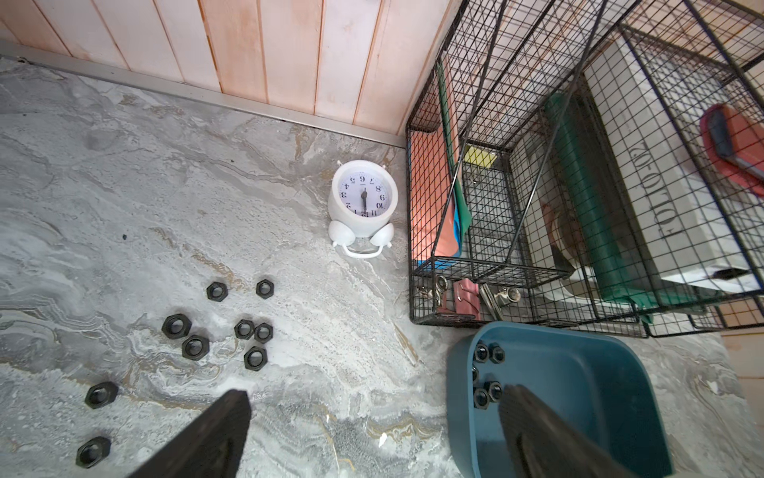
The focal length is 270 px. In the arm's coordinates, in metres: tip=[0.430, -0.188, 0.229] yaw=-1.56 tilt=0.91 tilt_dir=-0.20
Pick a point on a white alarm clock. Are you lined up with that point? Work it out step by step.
White alarm clock: pixel (364, 191)
Going straight down, the gripper lands at: (322, 379)
Gap right in the picture ≈ 0.033 m
Gap up in the picture ≈ 0.205 m
Picture right, in the arm's axes = (cos(yaw), sin(yaw)) = (cos(-1.56), sin(-1.56)) = (0.011, -1.000)
Picture up, in the arm's axes = (-sin(yaw), cos(yaw)) = (1.000, 0.011)
Move = gap right · picture right + gap up · picture up = 0.033 · (0.011, -1.000) + 0.205 · (1.000, 0.011) = (0.205, -0.031) m
Goal = tip + move = (0.430, -0.188) + (0.205, -0.031) = (0.635, -0.219) m
Length of the move = √(0.205² + (-0.031)²) = 0.207 m
Lined up (within 0.02 m)? 0.207 ≥ 0.02, so no
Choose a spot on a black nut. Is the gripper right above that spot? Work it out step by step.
Black nut: pixel (96, 449)
Going straight down, the gripper lands at: (322, 379)
Gap right in the picture ≈ -0.183 m
Gap up in the picture ≈ -0.048 m
Picture right, in the arm's axes = (cos(yaw), sin(yaw)) = (cos(-1.56), sin(-1.56)) = (0.011, -1.000)
Picture up, in the arm's axes = (-sin(yaw), cos(yaw)) = (1.000, 0.011)
Move = gap right · picture right + gap up · picture up = -0.183 · (0.011, -1.000) + (-0.048) · (1.000, 0.011) = (-0.050, 0.182) m
Goal = tip + move = (0.430, -0.188) + (-0.050, 0.182) = (0.380, -0.006) m
Length of the move = √((-0.050)² + 0.182²) = 0.189 m
Lined up (within 0.02 m)? 0.189 ≥ 0.02, so no
